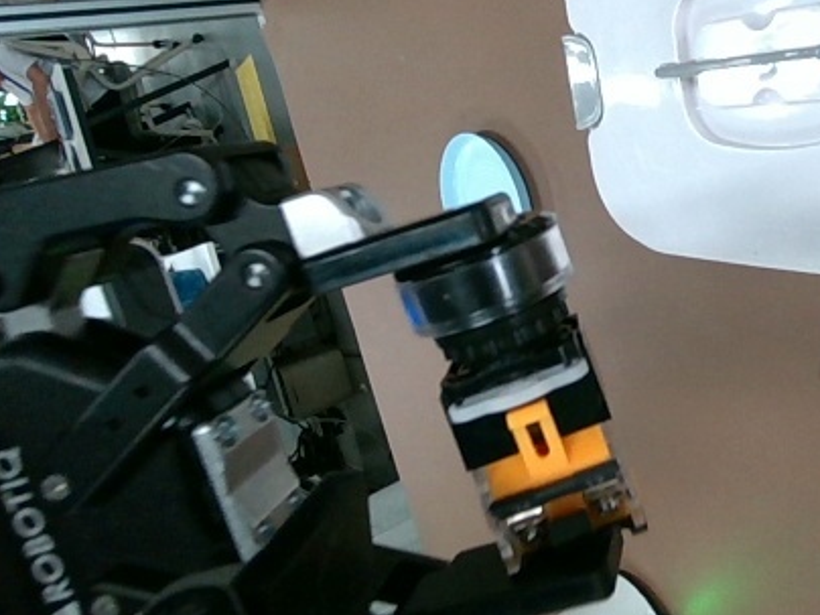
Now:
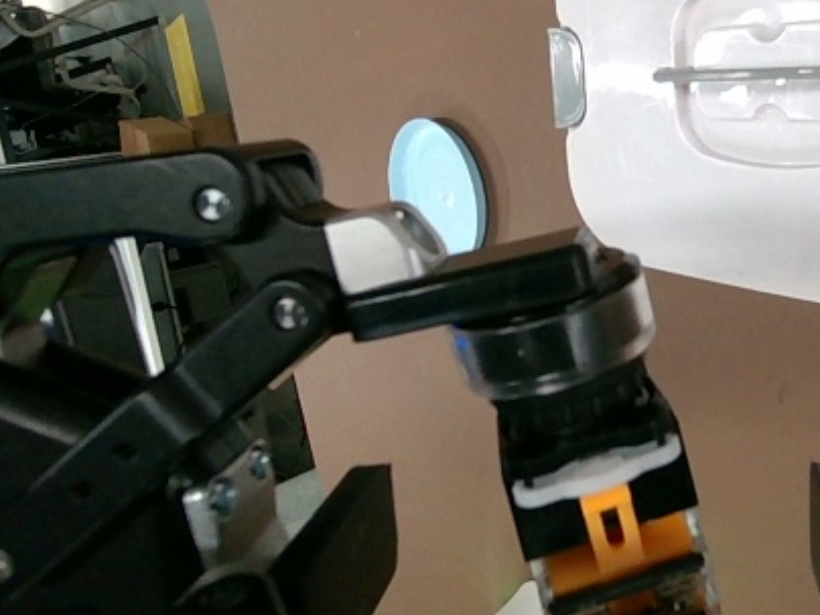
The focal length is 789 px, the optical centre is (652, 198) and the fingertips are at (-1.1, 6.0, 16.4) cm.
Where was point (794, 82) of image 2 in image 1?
[787, 65]
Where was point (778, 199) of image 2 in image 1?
[782, 179]
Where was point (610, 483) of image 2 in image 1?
[525, 398]
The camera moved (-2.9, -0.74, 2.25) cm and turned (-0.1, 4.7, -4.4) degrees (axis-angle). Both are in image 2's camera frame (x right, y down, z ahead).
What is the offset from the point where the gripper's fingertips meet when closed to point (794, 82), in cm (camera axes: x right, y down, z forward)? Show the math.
Same point in image 1: (787, 65)
Lens distortion: small
Corrected for the turn = (787, 65) rotated by (0.1, -4.7, 4.4) degrees = (731, 73)
Disparity in x = 731 - 794 = -63 px
Pixels from centre = 731 - 652 = 79 px
Depth = (focal length * move right - pixels from centre * move ahead) / disparity = (789 * (-2.9) - 79 * 2.25) / (-63) = (-2288.1 - 177.75) / (-63) = -2465.85 / (-63) = 39.1 cm
Right of the camera = (x - centre x) * depth / focal length = (794 - 652) * 39.1 / 789 = 7.0 cm
Down from the camera = (y - centre y) * depth / focal length = (82 - 198) * 39.1 / 789 = -5.7 cm
Offset = (right, down, depth) - fingertips = (7.0, -5.7, 39.1) - (-1.1, 6.0, 16.4) = (8.1, -11.7, 22.7) cm
If I closed now, would that point be between the fingertips? no
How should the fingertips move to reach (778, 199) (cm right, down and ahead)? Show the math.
Same point in image 1: (782, 179)
Lens distortion: small
Corrected for the turn = (782, 179) rotated by (0.1, -4.7, 4.4) degrees = (717, 185)
Disparity in x = 717 - 778 = -61 px
Pixels from centre = 717 - 652 = 65 px
Depth = (focal length * move right - pixels from centre * move ahead) / disparity = (789 * (-2.9) - 65 * 2.25) / (-61) = (-2288.1 - 146.25) / (-61) = -2434.35 / (-61) = 39.9 cm
Right of the camera = (x - centre x) * depth / focal length = (778 - 652) * 39.9 / 789 = 6.4 cm
Down from the camera = (y - centre y) * depth / focal length = (199 - 198) * 39.9 / 789 = 0.1 cm
Offset = (right, down, depth) - fingertips = (6.4, 0.1, 39.9) - (-1.1, 6.0, 16.4) = (7.5, -5.9, 23.5) cm
If I closed now, would that point be between the fingertips? no
